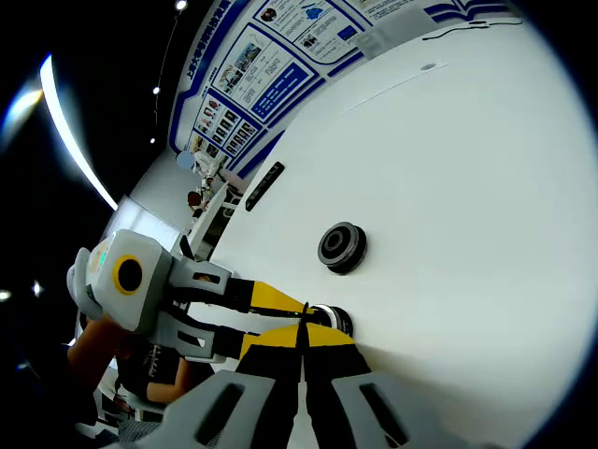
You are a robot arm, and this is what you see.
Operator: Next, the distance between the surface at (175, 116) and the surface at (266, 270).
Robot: approx 374.8 centimeters
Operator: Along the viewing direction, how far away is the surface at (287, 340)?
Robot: Close to 8.3 centimeters.
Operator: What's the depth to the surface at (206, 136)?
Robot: The camera is 278.0 centimeters from the surface at (206, 136).
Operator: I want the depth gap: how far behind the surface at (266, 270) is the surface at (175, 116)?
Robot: 222.1 centimeters farther.
